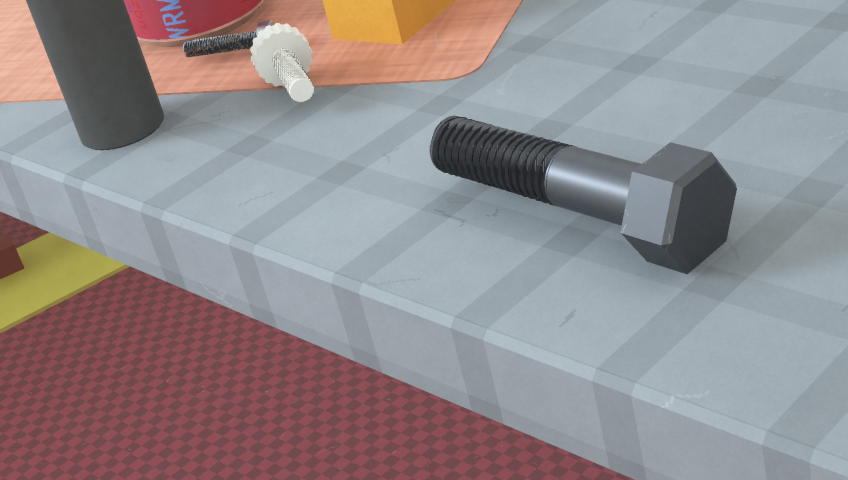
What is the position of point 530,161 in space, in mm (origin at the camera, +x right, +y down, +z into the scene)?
(26, -20, 357)

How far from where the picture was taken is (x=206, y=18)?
512 millimetres

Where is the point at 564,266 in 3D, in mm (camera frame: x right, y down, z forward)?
(34, 6, 346)

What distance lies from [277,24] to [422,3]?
51mm

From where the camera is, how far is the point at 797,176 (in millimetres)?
357

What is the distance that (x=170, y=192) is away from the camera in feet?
1.40

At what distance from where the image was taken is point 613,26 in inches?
17.94

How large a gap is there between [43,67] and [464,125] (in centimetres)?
22.2

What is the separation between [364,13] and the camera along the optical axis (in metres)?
0.48

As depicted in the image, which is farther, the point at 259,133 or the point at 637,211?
the point at 259,133

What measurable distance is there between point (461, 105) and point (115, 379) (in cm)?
159.1

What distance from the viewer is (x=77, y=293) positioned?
7.111 feet

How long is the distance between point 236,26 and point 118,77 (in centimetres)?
8.3

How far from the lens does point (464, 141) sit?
1.223ft

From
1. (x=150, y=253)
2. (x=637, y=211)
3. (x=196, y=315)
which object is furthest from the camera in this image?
(x=196, y=315)

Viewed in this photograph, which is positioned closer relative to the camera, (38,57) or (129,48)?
(129,48)

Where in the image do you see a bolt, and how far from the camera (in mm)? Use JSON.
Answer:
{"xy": [643, 199], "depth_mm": 325}

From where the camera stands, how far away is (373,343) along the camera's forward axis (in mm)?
368
